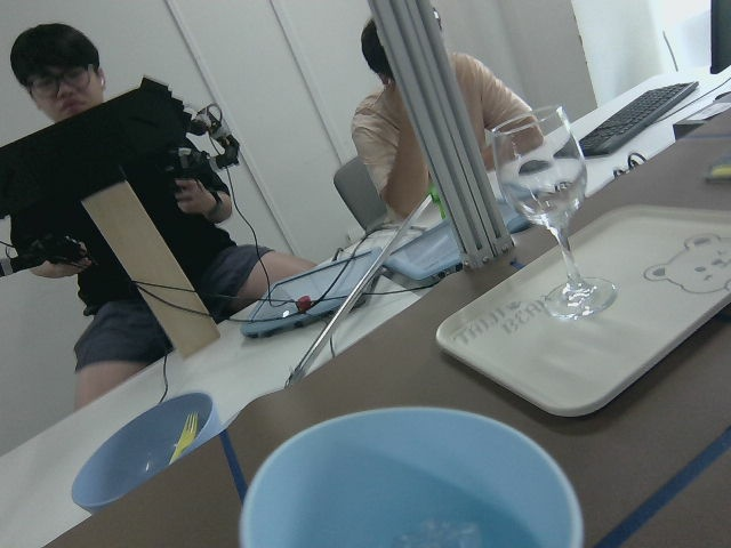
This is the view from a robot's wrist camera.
Am I right that pixel (425, 359) is closer to the camera than pixel (98, 526), or not?
(A) Yes (B) No
(A)
Am I right that pixel (633, 354) is closer to the camera than pixel (299, 401), or not?
(A) No (B) Yes
(B)
Am I right that pixel (554, 274) is closer to the camera than pixel (215, 438), or not?
(A) Yes (B) No
(A)
What's the straight distance from pixel (425, 359) over to pixel (215, 438)?
(A) 13.9cm (B) 27.3cm
(B)
How far is pixel (649, 224) from where the picture was taken?
(A) 73.7cm (B) 47.7cm
(B)
